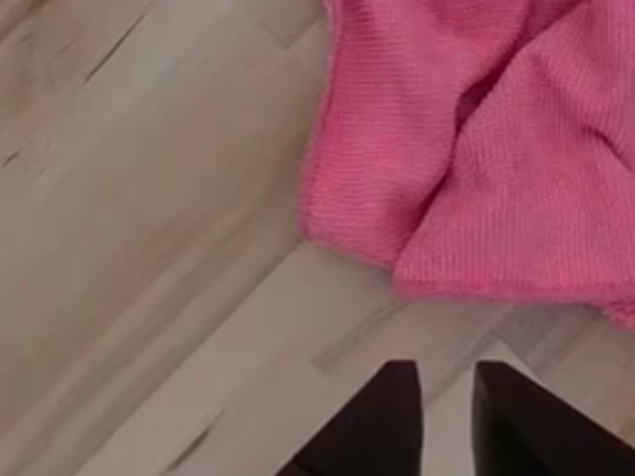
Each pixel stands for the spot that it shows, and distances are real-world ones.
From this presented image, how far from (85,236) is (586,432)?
0.724ft

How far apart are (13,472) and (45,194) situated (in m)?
0.095

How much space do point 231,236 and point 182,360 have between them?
0.149ft

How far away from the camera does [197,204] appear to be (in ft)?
0.896

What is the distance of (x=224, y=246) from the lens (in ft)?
0.899

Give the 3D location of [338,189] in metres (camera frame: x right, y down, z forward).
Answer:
(0.007, -0.015, 0.251)

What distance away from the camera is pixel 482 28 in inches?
10.04

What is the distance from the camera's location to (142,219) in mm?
273

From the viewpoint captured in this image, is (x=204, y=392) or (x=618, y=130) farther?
(x=204, y=392)

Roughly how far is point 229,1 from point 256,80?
0.089ft

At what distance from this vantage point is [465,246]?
244 mm

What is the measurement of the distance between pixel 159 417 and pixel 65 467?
3.6cm

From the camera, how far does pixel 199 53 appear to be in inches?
10.68

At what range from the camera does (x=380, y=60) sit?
0.820 ft

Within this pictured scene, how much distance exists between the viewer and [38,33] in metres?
0.271

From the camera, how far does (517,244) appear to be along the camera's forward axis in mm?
241

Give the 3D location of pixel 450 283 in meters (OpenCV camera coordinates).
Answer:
(0.041, 0.014, 0.246)

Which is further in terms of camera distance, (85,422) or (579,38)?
(85,422)

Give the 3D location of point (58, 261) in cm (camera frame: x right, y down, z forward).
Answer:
(-8.6, 0.8, 27.4)

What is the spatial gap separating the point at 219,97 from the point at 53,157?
58 millimetres
